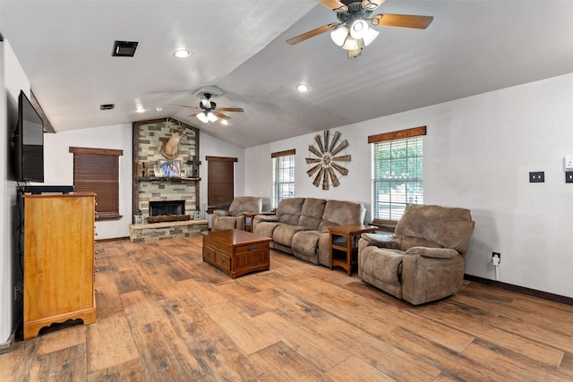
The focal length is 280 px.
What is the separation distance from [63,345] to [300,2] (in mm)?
3313

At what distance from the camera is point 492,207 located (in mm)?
3406

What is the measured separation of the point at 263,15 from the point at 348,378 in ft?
9.14

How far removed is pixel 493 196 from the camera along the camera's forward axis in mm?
3395

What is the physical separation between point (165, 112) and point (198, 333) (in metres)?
5.18

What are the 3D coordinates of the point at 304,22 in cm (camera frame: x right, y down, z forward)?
(18, -163, 272)

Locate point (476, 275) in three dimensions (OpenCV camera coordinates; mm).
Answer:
(2419, 1082, 3576)

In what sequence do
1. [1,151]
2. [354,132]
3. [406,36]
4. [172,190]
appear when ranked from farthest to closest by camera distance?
1. [172,190]
2. [354,132]
3. [406,36]
4. [1,151]

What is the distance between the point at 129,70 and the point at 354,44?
2.49 metres

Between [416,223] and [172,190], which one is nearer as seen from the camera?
[416,223]

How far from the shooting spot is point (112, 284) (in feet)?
11.8

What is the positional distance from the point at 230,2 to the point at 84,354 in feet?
9.23

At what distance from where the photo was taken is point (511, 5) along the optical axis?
7.27 feet

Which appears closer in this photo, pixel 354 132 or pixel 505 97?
pixel 505 97

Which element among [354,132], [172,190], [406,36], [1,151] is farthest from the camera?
[172,190]

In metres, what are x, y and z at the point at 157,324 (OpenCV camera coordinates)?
(-1.17, 1.21, 2.54)

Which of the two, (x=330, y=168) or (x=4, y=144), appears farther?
(x=330, y=168)

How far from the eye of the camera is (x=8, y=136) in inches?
88.0

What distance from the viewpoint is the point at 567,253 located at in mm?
2916

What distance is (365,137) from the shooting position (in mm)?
4875

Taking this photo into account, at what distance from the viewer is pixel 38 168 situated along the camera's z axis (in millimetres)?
2680

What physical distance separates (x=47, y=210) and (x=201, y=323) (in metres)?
1.63

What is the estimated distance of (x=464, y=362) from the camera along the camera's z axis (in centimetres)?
197
